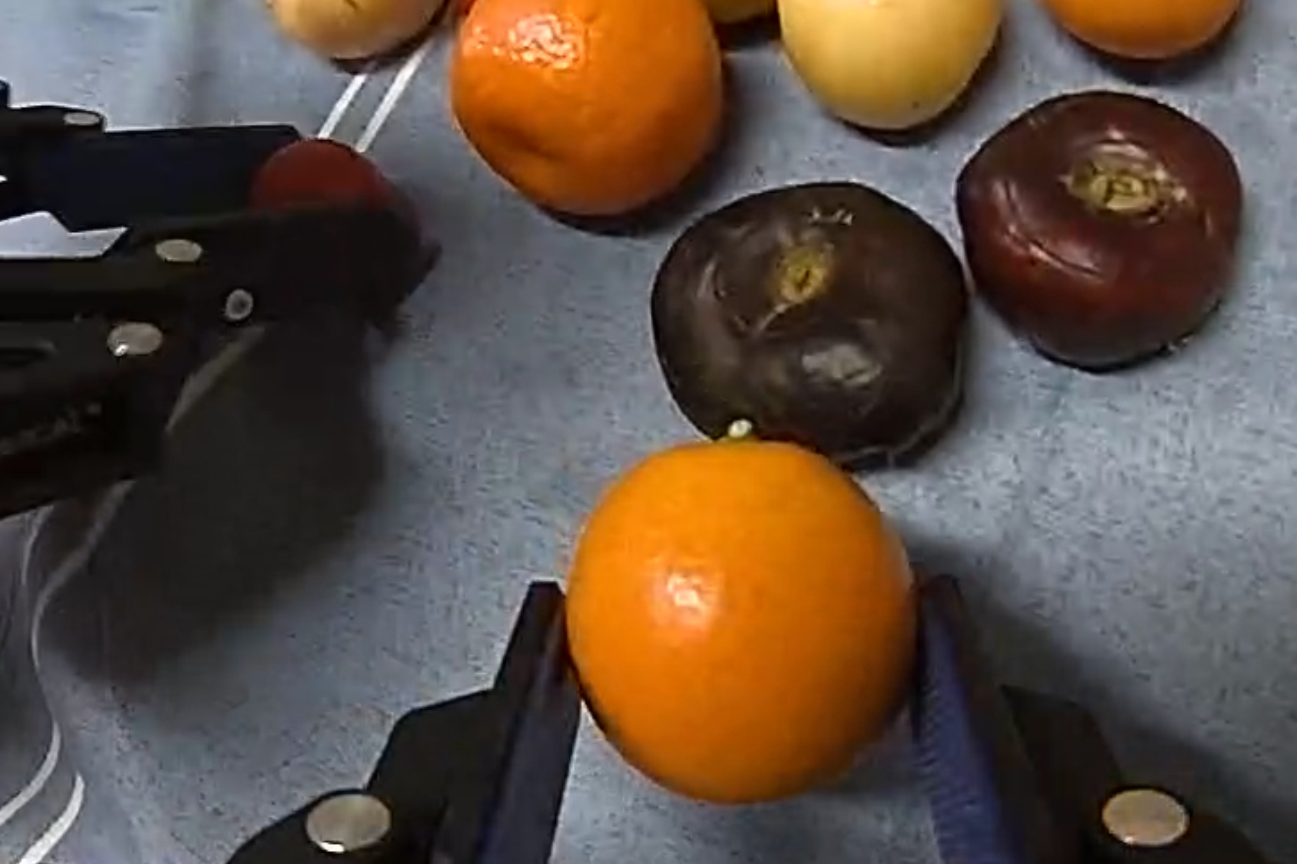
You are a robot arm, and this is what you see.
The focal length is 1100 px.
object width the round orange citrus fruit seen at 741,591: 3.5 centimetres.
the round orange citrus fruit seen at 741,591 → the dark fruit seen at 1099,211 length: 7.8 centimetres.
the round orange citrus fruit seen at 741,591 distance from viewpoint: 10.1 centimetres.
